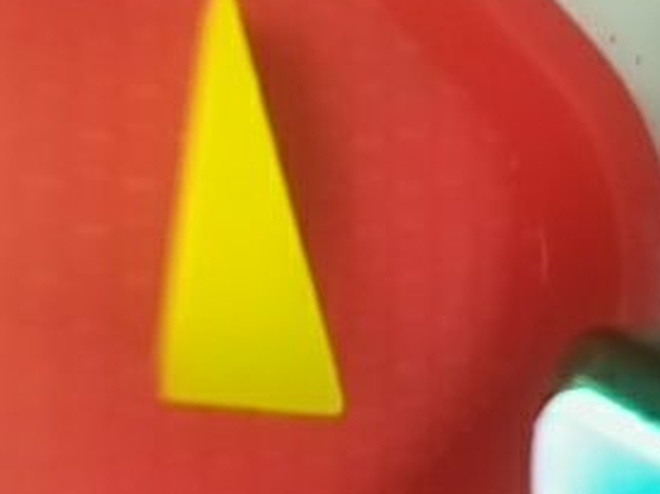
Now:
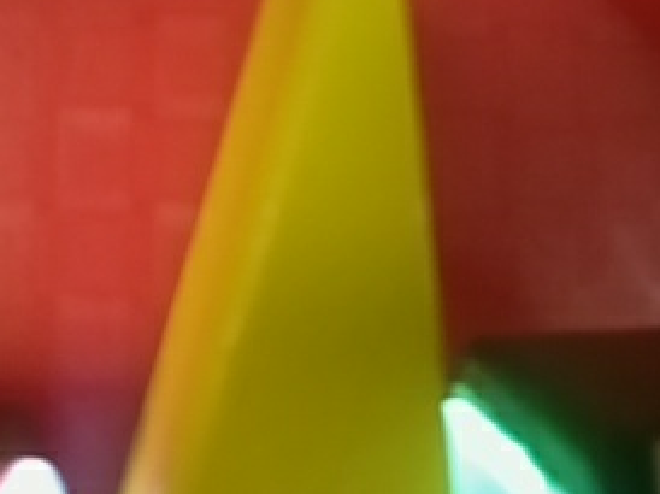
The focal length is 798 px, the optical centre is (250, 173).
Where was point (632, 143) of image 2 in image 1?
[418, 113]
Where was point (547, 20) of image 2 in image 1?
[371, 48]
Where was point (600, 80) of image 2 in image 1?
[401, 79]
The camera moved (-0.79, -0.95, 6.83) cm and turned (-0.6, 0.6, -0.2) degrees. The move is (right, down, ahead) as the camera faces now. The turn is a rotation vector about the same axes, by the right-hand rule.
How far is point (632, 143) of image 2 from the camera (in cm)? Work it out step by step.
In image 1: (418, 113)
Lens distortion: small
Without the rotation = (418, 113) rotated by (0.6, -0.6, 0.2) degrees = (410, 105)
Disparity in x = 410 - 632 = -222 px
Pixels from centre = 410 - 250 = 160 px
Depth = (focal length × move right - pixels from centre × move ahead) / disparity = (798 × (-0.79) - 160 × 6.83) / (-222) = (-630.42 - 1092.8) / (-222) = -1723.22 / (-222) = 7.8 cm
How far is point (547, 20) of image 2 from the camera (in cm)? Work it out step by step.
In image 1: (371, 48)
Lens distortion: small
Without the rotation = (371, 48) rotated by (0.6, -0.6, 0.2) degrees = (363, 40)
Disparity in x = 363 - 547 = -184 px
Pixels from centre = 363 - 250 = 113 px
Depth = (focal length × move right - pixels from centre × move ahead) / disparity = (798 × (-0.79) - 113 × 6.83) / (-184) = (-630.42 - 771.79) / (-184) = -1402.21 / (-184) = 7.6 cm
